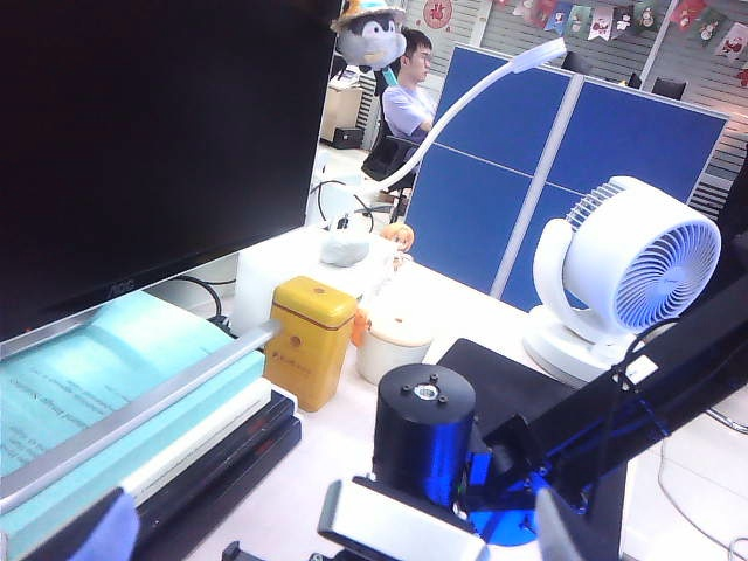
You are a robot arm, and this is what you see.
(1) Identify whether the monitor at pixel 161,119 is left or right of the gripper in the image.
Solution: Left
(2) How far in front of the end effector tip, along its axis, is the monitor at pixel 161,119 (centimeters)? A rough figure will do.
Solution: ~32 cm
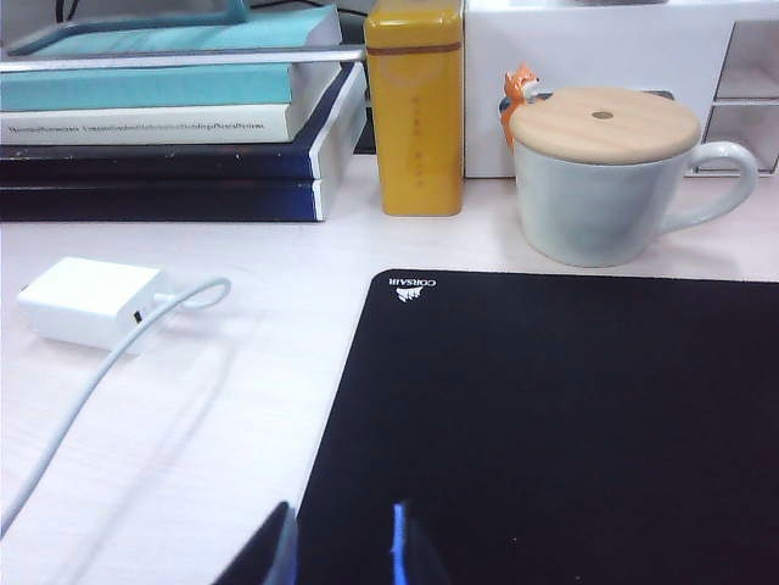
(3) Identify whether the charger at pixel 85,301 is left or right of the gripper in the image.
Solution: Left
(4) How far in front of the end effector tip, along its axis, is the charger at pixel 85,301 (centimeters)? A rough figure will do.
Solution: ~18 cm
